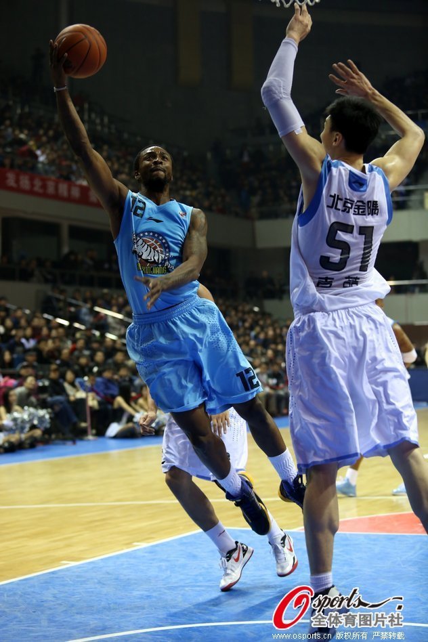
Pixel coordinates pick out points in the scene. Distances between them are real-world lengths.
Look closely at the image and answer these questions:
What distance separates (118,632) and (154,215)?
85.2 inches

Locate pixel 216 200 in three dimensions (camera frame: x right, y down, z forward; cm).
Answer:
(8, -433, 2975)

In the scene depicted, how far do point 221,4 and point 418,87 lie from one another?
829 cm

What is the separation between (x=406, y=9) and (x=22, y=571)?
109ft

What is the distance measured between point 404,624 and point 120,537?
3157 mm

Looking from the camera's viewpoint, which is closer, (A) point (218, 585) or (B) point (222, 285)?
(A) point (218, 585)

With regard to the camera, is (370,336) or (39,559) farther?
(39,559)

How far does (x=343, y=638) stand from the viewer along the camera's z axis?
3764mm

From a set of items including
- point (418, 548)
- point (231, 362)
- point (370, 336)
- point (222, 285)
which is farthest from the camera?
point (222, 285)

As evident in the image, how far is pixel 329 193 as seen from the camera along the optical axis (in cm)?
352

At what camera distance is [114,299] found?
2230 cm

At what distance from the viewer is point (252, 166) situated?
32062 millimetres

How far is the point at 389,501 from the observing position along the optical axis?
7.91 m

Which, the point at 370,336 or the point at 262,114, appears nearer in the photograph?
the point at 370,336

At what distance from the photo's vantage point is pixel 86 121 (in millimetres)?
27000

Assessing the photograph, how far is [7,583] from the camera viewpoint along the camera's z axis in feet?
16.7

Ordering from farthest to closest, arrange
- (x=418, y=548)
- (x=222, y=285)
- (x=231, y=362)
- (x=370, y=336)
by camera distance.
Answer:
(x=222, y=285) > (x=418, y=548) > (x=231, y=362) > (x=370, y=336)

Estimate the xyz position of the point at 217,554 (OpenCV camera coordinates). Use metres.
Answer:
(0.03, 1.62, 5.76)

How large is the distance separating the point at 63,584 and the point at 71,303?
17.1m

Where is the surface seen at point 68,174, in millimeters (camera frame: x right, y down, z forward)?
(-4198, -4237, 23984)

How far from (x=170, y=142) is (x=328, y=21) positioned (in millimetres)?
8273

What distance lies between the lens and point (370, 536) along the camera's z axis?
6.21 meters

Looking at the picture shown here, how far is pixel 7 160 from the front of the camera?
21.8m
